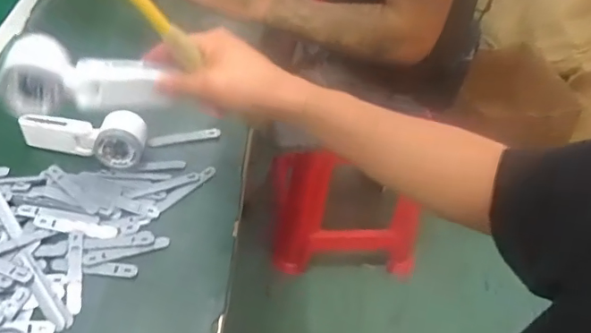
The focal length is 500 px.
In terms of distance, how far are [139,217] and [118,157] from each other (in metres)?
0.083

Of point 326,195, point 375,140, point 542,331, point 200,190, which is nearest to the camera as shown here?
point 542,331

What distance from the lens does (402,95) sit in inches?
39.87

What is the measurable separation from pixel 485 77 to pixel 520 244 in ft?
4.035

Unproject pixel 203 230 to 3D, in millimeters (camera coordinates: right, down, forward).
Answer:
(-109, 74, 571)

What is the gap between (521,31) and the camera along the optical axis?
1.860 m

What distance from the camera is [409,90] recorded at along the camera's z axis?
39.76 inches

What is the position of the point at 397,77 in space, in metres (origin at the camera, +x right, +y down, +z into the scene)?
(0.187, -0.170, 0.988)

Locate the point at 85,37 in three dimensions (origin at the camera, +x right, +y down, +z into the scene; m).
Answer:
(-0.394, -0.243, 0.886)

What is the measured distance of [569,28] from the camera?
72.55 inches

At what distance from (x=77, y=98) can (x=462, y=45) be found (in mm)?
720

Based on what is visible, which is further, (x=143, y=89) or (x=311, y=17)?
(x=311, y=17)

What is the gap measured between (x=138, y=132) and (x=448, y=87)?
0.634 meters

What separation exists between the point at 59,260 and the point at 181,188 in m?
0.160

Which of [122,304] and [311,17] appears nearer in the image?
[122,304]

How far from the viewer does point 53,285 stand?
0.494 meters

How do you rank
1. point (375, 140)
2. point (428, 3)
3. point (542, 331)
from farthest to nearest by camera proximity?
point (428, 3) → point (375, 140) → point (542, 331)

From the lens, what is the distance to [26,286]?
0.477m

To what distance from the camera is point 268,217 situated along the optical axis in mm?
1251

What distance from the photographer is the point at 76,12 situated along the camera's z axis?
2.786 ft

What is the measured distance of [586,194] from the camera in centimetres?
39.0

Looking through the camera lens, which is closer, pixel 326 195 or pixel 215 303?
pixel 215 303

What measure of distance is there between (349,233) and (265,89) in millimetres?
872
